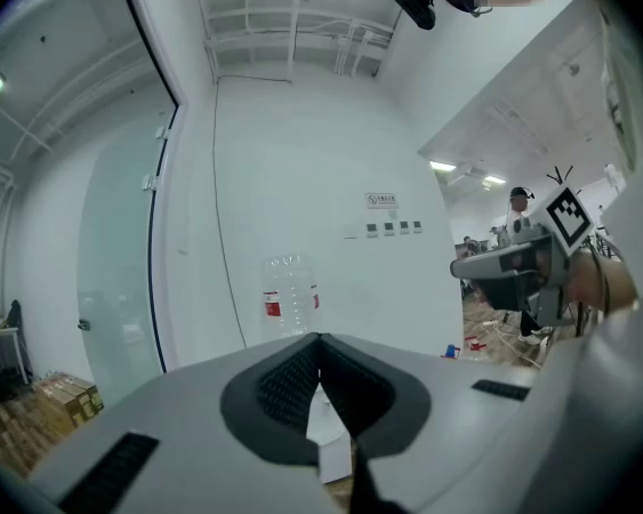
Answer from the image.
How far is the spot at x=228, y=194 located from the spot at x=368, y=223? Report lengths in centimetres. Approx. 91.0 centimeters
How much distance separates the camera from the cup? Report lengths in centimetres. I'd need a view that shows the cup, and this one doesn't.
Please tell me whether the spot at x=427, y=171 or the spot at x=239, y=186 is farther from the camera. The spot at x=427, y=171
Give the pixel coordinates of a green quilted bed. No green quilted bed in view, so I can't say.
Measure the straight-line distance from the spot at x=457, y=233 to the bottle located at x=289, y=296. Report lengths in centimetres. Approx. 467.4 centimeters
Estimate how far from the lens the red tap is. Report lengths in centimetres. This photo doesn't show any red tap.
